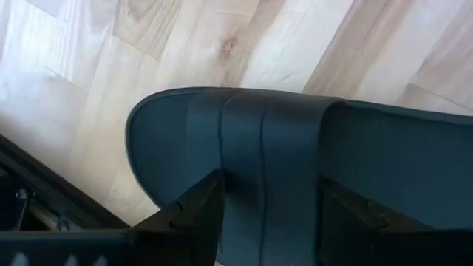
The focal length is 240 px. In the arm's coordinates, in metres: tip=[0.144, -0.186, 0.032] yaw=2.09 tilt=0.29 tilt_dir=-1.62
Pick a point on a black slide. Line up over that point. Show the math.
Black slide: pixel (295, 155)
Where the gripper would land: (260, 177)
Offset right in the picture: about 0.016 m
Offset up in the picture: about 0.013 m
Picture right, in the arm's axes = (cos(yaw), sin(yaw)) = (cos(2.09), sin(2.09)) = (-0.496, 0.868)
Picture up, in the arm's axes = (-sin(yaw), cos(yaw)) = (-0.868, -0.496)
Move = offset right * picture right + offset up * picture up = 0.016 * (-0.496, 0.868) + 0.013 * (-0.868, -0.496) = (-0.019, 0.007) m
Goal = tip + move = (0.144, -0.186) + (-0.019, 0.007) = (0.125, -0.179) m
Length of the move = sqrt((-0.019)^2 + 0.007^2) = 0.02025 m
Lined up already (within 0.02 m)? 0.02025 >= 0.02, so no
